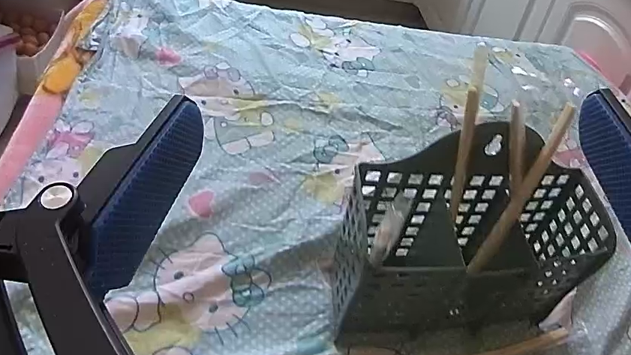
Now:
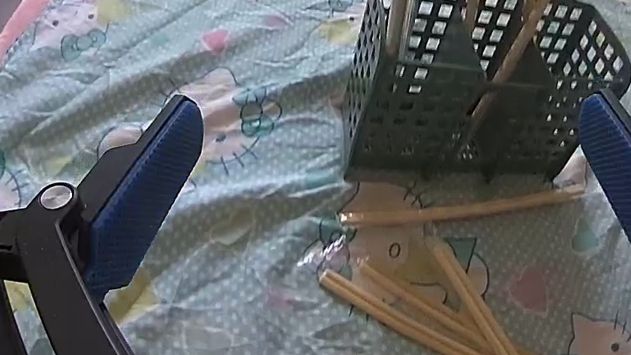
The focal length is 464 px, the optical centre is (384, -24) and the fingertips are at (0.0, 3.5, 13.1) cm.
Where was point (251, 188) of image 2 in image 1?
out of view
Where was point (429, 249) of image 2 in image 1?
out of view
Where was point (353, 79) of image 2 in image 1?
[341, 245]
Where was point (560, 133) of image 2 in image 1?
[545, 283]
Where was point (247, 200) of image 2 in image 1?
out of view
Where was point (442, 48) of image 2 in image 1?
[427, 226]
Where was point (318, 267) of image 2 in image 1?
out of view
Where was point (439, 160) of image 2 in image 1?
[426, 321]
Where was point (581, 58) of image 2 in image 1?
[567, 219]
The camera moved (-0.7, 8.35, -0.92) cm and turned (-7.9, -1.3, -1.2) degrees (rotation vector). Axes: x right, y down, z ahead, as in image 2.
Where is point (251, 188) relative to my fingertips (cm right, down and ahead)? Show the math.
Match in image 1: out of view, so can't triangulate
Depth ≈ 25.0 cm
Right of the camera ≈ -8.0 cm
Down from the camera ≈ 12.8 cm
Offset = (right, down, depth) − fingertips = (-8.0, 12.8, 25.0) − (0.0, 3.5, 13.1) = (-8.0, 9.3, 11.9) cm
Between the fingers? no
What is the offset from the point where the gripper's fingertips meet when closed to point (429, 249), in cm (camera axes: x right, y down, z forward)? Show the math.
Match in image 1: out of view, so can't triangulate
Depth ≈ 25.3 cm
Right of the camera ≈ 2.8 cm
Down from the camera ≈ 17.1 cm
Offset = (right, down, depth) − fingertips = (2.8, 17.1, 25.3) − (0.0, 3.5, 13.1) = (2.8, 13.6, 12.2) cm
Between the fingers? no
